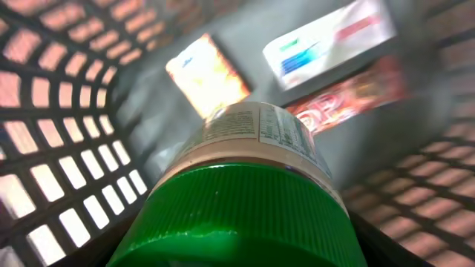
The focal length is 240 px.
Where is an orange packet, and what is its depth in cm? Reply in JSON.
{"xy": [208, 74], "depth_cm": 24.1}
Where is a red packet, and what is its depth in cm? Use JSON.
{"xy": [349, 96], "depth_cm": 26.1}
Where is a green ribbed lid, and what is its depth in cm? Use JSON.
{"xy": [237, 222], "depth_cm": 5.5}
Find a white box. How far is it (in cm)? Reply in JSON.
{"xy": [331, 41], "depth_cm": 25.7}
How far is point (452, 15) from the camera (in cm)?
23.8
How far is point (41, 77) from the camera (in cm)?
17.1
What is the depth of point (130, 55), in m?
0.236
